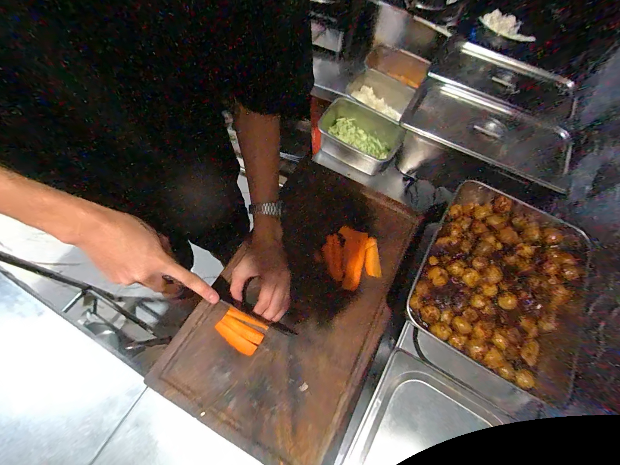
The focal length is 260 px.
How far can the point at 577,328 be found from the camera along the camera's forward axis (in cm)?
31.9

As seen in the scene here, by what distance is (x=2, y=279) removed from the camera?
0.503 meters

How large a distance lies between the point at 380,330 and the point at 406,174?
38.0 cm

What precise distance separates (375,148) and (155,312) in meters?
0.602

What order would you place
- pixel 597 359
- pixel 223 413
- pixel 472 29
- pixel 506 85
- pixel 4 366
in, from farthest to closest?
pixel 472 29
pixel 506 85
pixel 4 366
pixel 223 413
pixel 597 359

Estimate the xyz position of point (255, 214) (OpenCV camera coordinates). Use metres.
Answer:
(-0.096, -0.031, 0.463)

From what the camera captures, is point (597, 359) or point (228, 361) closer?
point (597, 359)

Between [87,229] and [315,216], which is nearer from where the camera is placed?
[87,229]

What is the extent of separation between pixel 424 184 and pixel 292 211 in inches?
12.81

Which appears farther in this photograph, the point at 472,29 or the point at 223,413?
the point at 472,29

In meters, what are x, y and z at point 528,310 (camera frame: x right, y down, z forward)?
(0.289, 0.103, 0.348)

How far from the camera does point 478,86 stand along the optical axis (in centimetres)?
68.4

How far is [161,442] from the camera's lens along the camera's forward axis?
0.422 metres

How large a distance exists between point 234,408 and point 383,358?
24.5 centimetres

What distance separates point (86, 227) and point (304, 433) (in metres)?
0.405

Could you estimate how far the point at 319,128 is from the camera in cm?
61.4

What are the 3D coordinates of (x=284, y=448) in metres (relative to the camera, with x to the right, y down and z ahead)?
(-0.037, 0.311, 0.380)

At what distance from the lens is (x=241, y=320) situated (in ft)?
1.440

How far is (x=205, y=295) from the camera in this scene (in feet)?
1.189

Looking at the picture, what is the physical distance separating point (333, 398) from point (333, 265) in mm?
215

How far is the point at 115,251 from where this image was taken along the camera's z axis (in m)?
0.330

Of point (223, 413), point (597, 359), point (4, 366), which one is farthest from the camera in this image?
point (4, 366)

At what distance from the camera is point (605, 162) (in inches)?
10.92
